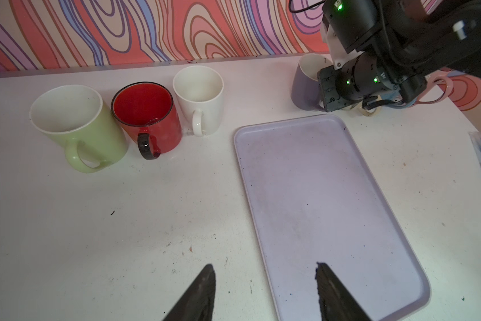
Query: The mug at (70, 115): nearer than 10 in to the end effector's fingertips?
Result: no
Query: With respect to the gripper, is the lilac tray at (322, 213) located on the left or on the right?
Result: right
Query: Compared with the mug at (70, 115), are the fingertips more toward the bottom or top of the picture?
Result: bottom
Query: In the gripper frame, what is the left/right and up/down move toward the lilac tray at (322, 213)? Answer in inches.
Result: 4.3 in to the right, then 5.8 in down
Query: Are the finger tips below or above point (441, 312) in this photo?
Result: above
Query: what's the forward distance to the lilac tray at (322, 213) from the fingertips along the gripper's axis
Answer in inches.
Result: 8.8 in
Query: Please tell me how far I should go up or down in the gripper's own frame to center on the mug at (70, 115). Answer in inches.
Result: 0.9 in up
